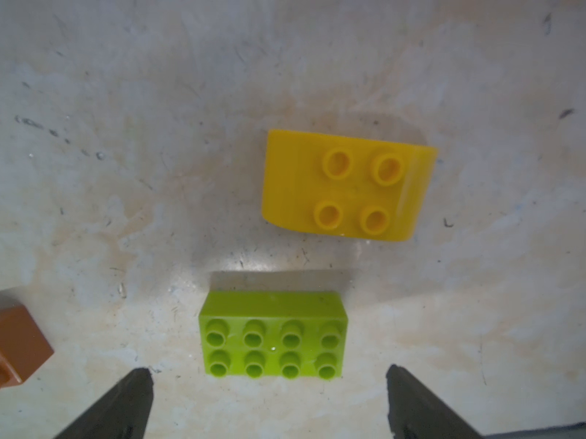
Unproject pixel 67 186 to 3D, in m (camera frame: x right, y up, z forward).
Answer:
(-0.094, 0.013, 0.095)

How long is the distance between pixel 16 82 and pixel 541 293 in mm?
231

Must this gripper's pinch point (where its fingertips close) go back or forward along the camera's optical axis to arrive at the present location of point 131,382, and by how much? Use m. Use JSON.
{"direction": "back", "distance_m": 0.017}

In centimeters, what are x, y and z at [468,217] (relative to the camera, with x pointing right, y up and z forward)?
(7.2, 0.0, 10.9)

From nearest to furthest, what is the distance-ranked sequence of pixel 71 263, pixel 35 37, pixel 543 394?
1. pixel 35 37
2. pixel 71 263
3. pixel 543 394

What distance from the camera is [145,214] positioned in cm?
10.0

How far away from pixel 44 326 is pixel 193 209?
0.349 feet

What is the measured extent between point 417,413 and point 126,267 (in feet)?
0.408

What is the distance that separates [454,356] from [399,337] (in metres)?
0.032

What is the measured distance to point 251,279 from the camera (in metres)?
0.113

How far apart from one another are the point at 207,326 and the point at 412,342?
0.101m

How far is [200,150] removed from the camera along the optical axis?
9.4 cm

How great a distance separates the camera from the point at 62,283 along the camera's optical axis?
0.356 feet

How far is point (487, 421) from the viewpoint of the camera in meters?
0.149

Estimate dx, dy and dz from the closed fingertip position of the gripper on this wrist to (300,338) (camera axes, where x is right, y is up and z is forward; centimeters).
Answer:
(1.1, 0.9, 0.6)

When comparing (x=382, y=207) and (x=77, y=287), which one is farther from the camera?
(x=77, y=287)

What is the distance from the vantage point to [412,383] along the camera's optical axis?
8.3 centimetres

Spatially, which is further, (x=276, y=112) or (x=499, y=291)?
(x=499, y=291)

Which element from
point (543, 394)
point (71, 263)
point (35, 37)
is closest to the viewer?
point (35, 37)

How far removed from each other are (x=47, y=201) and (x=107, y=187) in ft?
0.094

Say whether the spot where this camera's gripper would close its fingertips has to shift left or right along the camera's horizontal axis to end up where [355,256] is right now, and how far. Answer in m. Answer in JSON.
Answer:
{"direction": "right", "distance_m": 0.036}

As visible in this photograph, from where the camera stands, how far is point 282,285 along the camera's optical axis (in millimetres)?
115

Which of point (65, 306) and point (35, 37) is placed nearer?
point (35, 37)

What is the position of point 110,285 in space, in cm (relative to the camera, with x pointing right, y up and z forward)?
(-8.9, -3.0, 11.0)

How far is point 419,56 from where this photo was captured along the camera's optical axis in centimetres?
9.0

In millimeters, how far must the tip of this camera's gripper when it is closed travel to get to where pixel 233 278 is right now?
40

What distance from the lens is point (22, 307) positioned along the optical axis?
0.111 m
